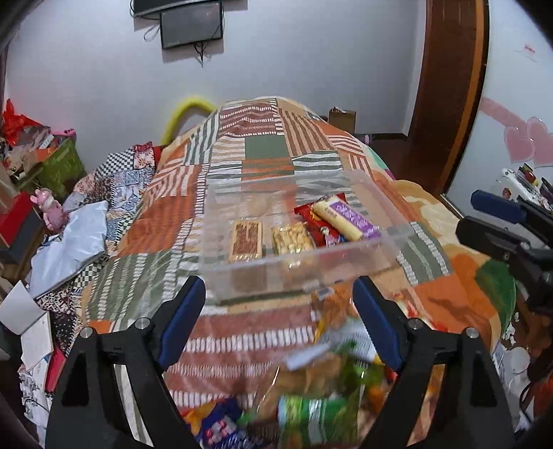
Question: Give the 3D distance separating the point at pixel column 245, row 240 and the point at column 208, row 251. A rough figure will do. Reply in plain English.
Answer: The distance separating the point at pixel column 245, row 240 and the point at column 208, row 251 is roughly 0.05 meters.

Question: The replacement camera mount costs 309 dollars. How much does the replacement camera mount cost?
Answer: It costs 309 dollars.

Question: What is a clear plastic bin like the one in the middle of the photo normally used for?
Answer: Storing or holding things

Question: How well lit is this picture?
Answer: The room is brightly and fairly evenly lit.

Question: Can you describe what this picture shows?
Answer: Black gripper fingers reach over a patterned, colourful bedspread with a clear plastic bin holding a few packets, more packets lying in front of it, and clutter around the sides of the room.

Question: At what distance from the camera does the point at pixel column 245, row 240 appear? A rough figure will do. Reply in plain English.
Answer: Seen from the camera, the point at pixel column 245, row 240 lies at a depth of 0.26 meters.

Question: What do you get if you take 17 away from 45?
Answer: 28

